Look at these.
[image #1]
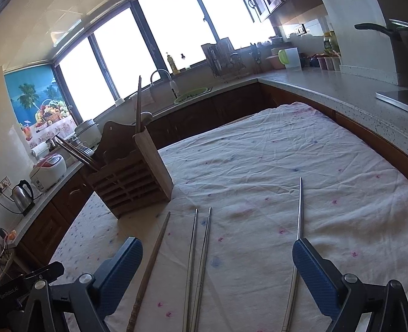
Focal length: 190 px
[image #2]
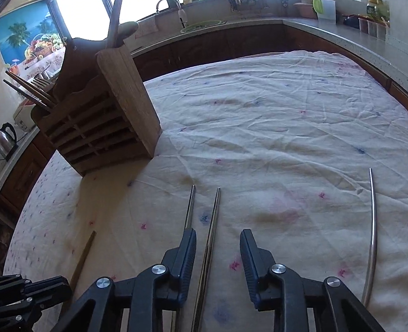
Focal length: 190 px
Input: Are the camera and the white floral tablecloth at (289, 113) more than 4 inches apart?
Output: yes
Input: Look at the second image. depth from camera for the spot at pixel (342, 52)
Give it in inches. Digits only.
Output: 13.2
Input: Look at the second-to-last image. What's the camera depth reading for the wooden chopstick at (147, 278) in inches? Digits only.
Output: 8.0
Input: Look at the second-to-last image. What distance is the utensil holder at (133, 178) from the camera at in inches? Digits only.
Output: 12.9
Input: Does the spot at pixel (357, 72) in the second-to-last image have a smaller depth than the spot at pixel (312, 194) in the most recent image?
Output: no
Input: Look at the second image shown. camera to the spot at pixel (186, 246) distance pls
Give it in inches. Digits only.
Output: 3.7
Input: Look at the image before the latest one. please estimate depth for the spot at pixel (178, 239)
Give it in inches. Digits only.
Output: 9.8
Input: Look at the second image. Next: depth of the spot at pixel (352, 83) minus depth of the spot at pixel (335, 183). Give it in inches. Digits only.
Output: 3.9
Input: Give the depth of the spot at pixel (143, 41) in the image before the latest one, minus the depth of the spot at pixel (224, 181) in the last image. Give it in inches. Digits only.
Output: 60.4
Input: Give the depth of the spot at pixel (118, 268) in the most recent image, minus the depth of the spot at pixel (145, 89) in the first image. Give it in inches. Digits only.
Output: -64.7
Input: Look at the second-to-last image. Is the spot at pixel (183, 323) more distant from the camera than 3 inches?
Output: yes
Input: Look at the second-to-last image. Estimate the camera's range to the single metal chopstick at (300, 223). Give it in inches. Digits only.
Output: 7.4
